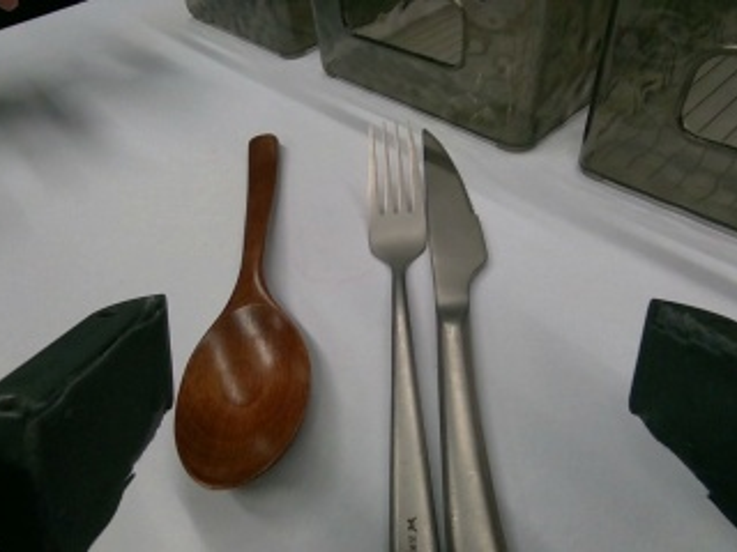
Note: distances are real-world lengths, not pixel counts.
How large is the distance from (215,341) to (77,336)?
94mm

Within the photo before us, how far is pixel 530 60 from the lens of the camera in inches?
7.92

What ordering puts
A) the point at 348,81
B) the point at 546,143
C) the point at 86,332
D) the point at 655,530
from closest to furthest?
the point at 86,332 < the point at 655,530 < the point at 546,143 < the point at 348,81

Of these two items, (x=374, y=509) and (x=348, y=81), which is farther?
(x=348, y=81)

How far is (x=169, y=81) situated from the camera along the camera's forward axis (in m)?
0.331

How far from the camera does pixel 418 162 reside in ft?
0.766

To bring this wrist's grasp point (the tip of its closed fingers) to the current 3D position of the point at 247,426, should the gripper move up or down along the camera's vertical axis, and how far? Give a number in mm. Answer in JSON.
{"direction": "down", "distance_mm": 37}

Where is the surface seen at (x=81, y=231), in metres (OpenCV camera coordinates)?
(-0.136, -0.021, 0.232)

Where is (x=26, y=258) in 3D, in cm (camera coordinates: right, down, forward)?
(-15.7, -0.8, 22.3)

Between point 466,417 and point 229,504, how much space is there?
2.81 inches

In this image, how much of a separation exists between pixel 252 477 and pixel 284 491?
0.41 inches

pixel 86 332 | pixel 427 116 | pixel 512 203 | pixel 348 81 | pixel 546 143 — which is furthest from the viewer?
pixel 348 81

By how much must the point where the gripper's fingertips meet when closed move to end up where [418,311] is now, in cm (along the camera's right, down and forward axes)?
(1.3, 0.6, 6.4)

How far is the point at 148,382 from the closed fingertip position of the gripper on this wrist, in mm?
54

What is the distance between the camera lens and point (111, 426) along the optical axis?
6.7 cm

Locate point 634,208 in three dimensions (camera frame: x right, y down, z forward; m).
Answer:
(0.103, -0.026, 0.197)

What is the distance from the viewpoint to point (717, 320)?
0.253 ft

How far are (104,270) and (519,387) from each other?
17.3 centimetres

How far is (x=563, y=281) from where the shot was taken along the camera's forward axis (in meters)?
0.177

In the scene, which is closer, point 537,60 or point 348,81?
point 537,60

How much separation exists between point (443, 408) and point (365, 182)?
0.117 metres

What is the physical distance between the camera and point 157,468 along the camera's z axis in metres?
0.147

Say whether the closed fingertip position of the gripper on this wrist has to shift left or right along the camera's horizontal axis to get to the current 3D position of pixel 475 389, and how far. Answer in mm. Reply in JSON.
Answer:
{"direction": "right", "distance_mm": 28}

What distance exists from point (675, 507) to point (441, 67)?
0.192 metres

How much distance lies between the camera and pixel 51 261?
22.0 centimetres

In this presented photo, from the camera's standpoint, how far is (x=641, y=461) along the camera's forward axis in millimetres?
134
